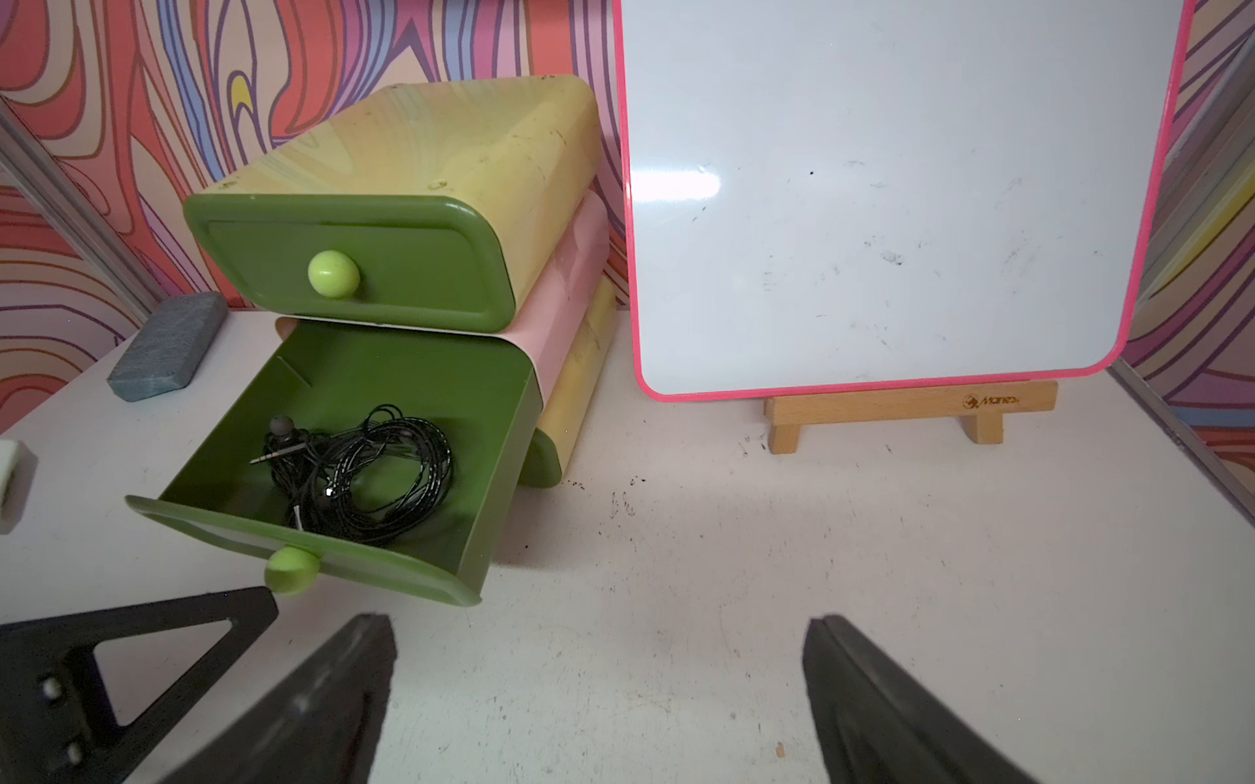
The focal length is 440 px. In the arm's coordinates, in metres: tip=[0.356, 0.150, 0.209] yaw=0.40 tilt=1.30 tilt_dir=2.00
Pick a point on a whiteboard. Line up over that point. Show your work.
Whiteboard: at (891, 167)
Spot straight below the gripper: below the picture
Offset right in the picture ≈ 0.190 m
Offset up in the picture ≈ 0.280 m
Picture right, in the arm's axes = (cos(yaw), sin(yaw)) = (cos(0.40), sin(0.40)) = (0.921, 0.389)
Picture up, in the arm's axes = (-sin(yaw), cos(yaw)) = (-0.389, 0.921)
Move = offset right × picture right + offset up × picture up = 0.190 × (0.921, 0.389) + 0.280 × (-0.389, 0.921) = (0.066, 0.332) m
Target = tip + move = (0.356, 0.150) + (0.066, 0.332) = (0.422, 0.482) m
Length of the move = √(0.066² + 0.332²) = 0.338 m
Lined up before the move (within 0.02 m)? 0.338 ≥ 0.02, so no
